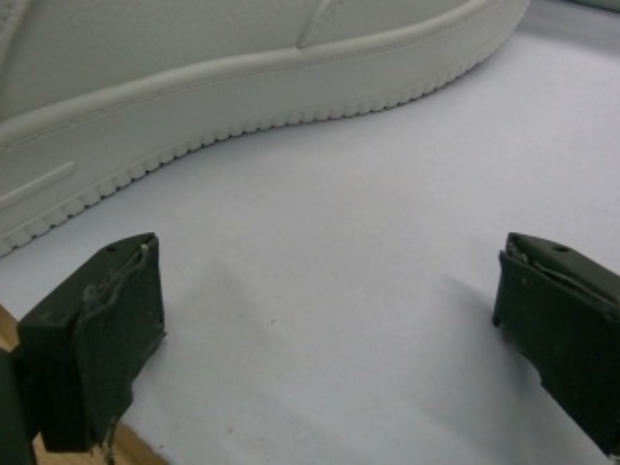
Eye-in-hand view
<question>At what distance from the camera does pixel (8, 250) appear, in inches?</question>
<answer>Looks like 4.5 in.</answer>
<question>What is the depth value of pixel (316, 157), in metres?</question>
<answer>Depth: 0.138 m.</answer>
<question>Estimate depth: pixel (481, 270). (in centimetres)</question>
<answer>The camera is 11.2 cm from pixel (481, 270).</answer>
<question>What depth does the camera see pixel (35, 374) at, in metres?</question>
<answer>That's 0.057 m.</answer>
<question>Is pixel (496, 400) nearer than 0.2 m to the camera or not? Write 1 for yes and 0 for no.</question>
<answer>1</answer>
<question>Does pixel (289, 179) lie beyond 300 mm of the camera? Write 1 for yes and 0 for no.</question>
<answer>0</answer>
